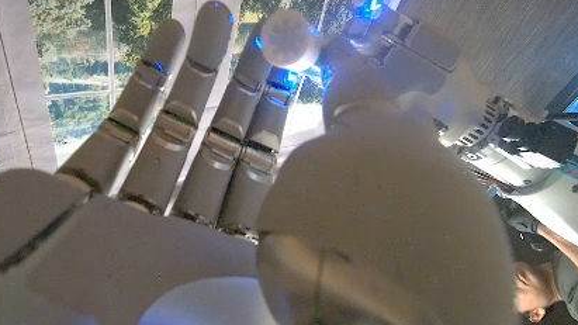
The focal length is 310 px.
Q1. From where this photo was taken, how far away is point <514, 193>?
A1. 31.8 centimetres

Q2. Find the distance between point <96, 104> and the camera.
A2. 56.1 centimetres

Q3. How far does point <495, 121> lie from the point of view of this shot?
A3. 29.8 centimetres

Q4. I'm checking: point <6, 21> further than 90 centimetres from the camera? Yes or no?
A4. no

